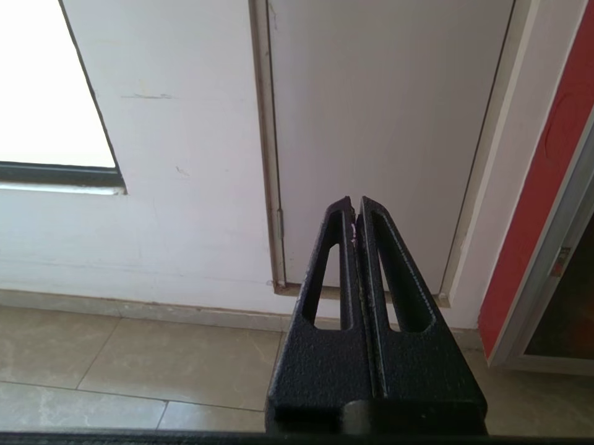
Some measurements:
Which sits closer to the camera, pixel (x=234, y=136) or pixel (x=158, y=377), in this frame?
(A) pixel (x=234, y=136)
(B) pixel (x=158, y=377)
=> A
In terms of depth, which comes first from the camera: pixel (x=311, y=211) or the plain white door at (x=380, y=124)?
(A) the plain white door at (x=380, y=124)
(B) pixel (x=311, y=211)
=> A
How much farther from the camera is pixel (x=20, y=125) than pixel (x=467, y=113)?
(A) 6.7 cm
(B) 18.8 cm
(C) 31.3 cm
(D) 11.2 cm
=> C
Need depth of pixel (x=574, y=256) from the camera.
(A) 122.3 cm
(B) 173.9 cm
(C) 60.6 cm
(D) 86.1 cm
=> D
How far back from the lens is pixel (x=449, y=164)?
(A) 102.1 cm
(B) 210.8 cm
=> A
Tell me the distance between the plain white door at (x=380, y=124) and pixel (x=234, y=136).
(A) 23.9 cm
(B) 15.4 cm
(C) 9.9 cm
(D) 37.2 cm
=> D
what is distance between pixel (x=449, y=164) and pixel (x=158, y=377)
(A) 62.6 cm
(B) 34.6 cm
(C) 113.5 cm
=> C
